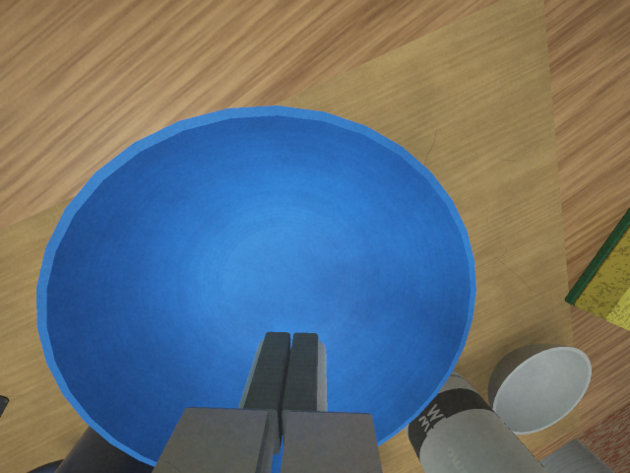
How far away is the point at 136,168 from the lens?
3.17 inches

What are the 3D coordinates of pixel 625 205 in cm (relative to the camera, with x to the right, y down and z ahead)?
(24.1, -2.4, 18.2)

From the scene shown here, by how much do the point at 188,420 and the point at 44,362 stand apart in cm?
16.8

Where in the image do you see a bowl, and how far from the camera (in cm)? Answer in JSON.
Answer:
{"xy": [250, 264], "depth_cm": 14.6}

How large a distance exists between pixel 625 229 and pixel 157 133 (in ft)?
1.015

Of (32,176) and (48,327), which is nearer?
(48,327)

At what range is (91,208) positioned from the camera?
0.081 meters

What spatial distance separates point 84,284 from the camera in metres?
0.095

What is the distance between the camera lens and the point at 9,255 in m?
0.128

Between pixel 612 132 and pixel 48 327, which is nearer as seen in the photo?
pixel 48 327

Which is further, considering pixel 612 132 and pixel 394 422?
pixel 612 132

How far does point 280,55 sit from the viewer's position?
12.2 cm

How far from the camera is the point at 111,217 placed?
0.297 ft

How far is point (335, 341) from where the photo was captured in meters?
0.163

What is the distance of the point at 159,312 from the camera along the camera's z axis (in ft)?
0.419

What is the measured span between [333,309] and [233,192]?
0.101 meters

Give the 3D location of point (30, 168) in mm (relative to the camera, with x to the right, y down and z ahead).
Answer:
(-145, -34, 119)

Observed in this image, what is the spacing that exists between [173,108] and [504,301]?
0.264 metres
